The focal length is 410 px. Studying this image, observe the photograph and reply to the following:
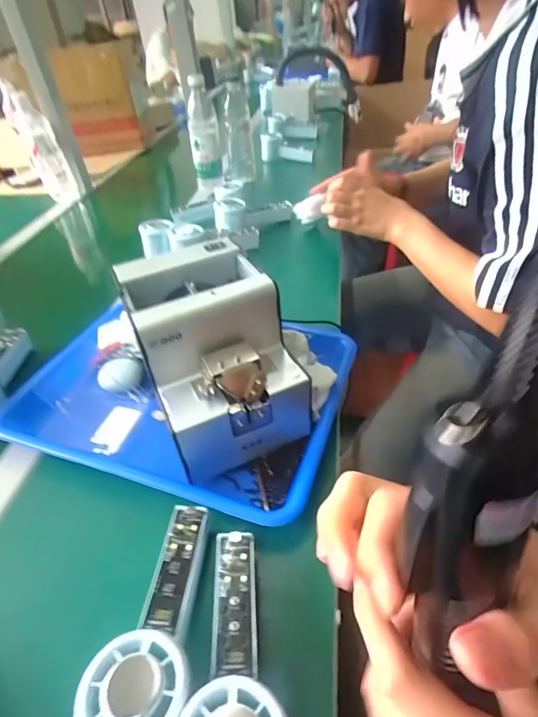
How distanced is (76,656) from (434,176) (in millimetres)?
826

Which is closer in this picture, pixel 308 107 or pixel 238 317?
pixel 238 317

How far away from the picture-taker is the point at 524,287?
0.485 meters

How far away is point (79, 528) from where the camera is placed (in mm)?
357

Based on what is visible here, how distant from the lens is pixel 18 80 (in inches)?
35.12

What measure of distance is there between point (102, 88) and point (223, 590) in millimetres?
1499

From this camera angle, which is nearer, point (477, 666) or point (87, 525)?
point (477, 666)

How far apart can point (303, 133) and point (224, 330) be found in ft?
3.578

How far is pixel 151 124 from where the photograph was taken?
1503mm

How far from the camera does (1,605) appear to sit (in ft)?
1.028

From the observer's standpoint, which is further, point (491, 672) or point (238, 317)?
point (238, 317)

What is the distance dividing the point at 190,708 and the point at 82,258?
110.6cm

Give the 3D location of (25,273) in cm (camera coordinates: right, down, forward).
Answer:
(-53.4, -18.6, 90.9)

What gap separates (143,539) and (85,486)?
7.4cm

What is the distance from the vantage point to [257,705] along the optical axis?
21.6 cm

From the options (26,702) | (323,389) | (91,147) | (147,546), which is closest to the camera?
(26,702)

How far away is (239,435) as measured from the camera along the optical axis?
0.360 metres

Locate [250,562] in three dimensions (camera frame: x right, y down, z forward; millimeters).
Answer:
(-13, 146, 296)

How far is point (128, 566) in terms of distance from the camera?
1.135 ft

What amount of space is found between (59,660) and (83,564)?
65mm

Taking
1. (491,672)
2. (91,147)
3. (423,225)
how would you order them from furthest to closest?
(91,147)
(423,225)
(491,672)

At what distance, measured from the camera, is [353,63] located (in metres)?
1.709

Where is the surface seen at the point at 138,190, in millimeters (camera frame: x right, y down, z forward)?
(-447, -576, 1421)
